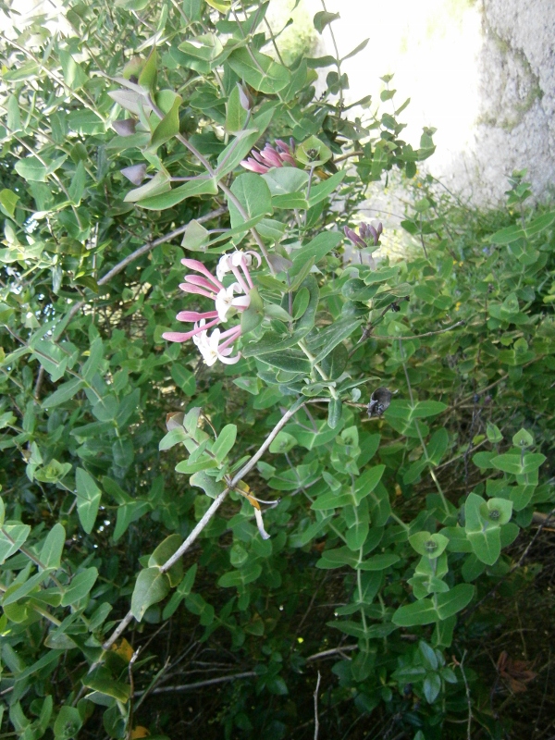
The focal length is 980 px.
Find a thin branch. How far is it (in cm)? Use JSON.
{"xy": [211, 511], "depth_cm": 52.4}
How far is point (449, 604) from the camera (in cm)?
62.7
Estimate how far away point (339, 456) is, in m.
0.632
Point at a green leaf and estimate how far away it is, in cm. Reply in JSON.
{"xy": [178, 194], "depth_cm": 45.2}
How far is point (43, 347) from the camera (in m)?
0.679
